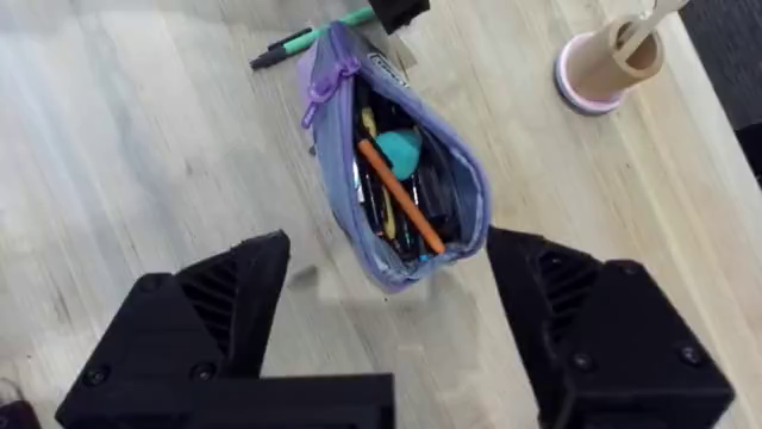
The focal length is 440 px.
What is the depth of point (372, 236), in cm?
31.3
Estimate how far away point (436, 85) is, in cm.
41.4
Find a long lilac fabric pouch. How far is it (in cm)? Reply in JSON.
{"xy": [342, 60], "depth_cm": 29.5}
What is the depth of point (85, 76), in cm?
36.1
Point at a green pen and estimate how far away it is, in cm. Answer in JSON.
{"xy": [298, 45], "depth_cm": 38.6}
